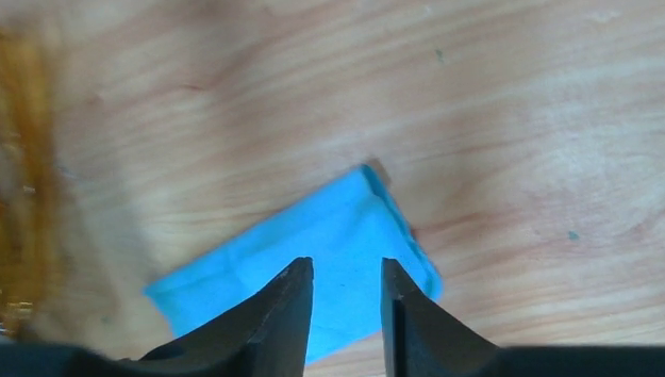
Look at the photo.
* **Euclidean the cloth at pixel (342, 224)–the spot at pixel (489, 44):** 8.9 centimetres.
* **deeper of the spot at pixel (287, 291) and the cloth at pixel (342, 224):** The cloth at pixel (342, 224).
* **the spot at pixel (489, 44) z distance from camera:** 15.8 centimetres.
